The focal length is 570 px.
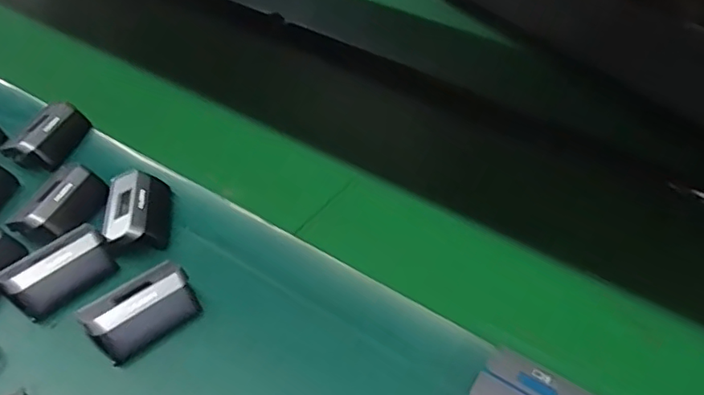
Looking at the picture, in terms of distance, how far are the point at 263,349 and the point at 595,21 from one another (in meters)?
0.683

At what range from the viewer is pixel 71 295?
420 millimetres

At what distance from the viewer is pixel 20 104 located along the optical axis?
0.615 m

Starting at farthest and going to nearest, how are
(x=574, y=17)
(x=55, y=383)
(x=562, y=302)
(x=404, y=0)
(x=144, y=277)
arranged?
(x=562, y=302) → (x=404, y=0) → (x=574, y=17) → (x=144, y=277) → (x=55, y=383)

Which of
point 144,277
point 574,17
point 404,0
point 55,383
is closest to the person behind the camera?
point 55,383

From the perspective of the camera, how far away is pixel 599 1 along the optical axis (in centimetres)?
80.2

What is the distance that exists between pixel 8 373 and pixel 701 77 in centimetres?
84.2

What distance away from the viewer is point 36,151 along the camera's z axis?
0.517 metres

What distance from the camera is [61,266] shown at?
416 mm

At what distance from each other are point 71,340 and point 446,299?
0.974m

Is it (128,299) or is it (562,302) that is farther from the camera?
(562,302)

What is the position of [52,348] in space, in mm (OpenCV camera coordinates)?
(-205, 103, 390)

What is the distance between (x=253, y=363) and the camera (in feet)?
1.307

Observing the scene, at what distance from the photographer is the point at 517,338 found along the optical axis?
113.5 centimetres

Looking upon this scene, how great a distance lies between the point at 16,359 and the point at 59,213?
0.399 ft

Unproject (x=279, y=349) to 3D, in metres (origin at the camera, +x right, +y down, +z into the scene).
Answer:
(-0.052, 0.110, 0.411)

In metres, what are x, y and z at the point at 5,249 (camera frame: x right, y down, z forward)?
(-0.263, 0.039, 0.432)

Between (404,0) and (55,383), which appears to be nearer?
(55,383)

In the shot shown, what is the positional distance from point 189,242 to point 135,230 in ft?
0.147

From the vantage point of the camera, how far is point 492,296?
3.902ft

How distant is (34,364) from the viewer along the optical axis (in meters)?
0.380

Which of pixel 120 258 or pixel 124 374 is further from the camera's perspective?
pixel 120 258

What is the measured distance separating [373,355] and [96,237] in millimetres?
226
